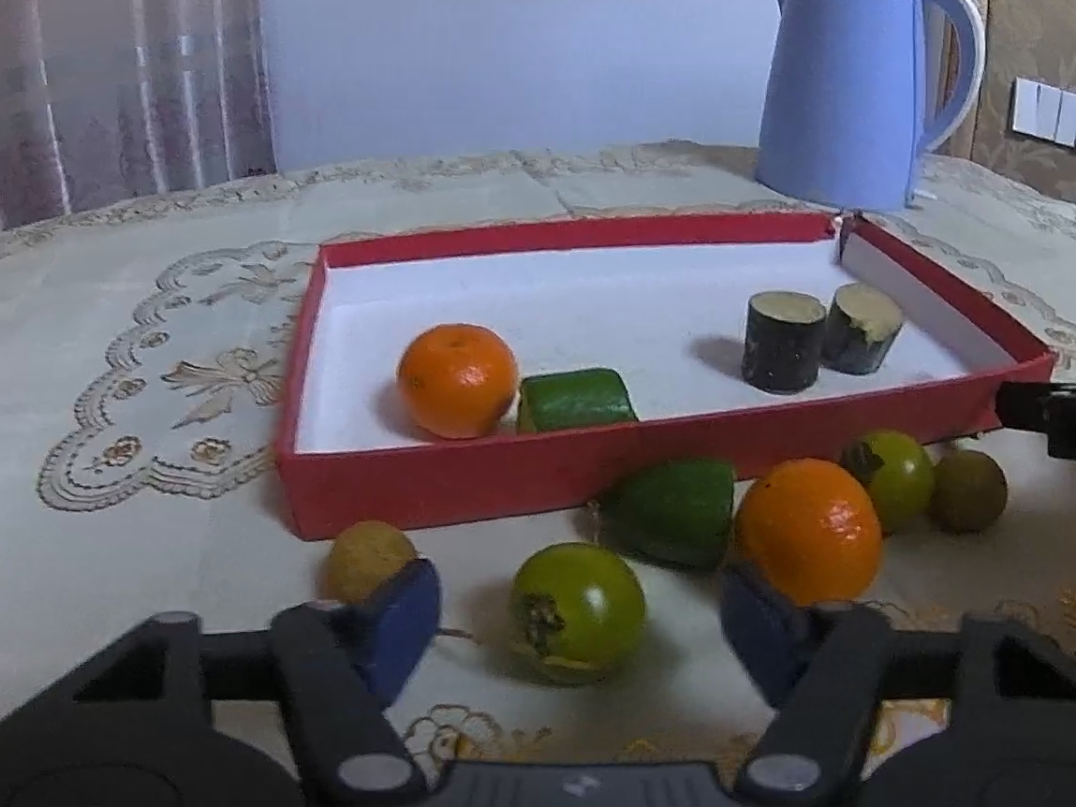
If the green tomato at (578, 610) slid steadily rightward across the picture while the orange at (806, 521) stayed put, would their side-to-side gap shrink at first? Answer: Yes.
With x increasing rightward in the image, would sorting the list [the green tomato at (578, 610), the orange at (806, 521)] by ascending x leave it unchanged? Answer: Yes.
